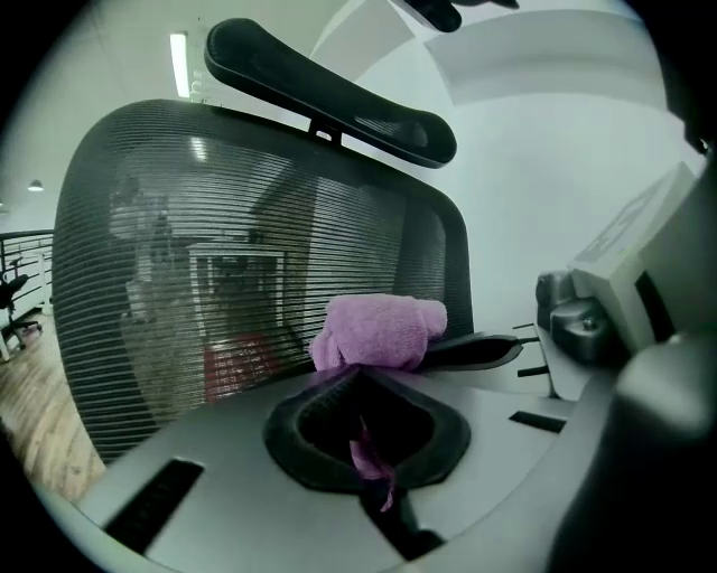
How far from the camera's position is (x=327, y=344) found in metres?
0.11

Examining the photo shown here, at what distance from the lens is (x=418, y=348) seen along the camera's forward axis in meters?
0.11

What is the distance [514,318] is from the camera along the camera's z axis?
0.32 m

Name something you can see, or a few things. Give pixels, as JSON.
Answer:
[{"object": "fuzzy terry cloth", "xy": [381, 332]}]
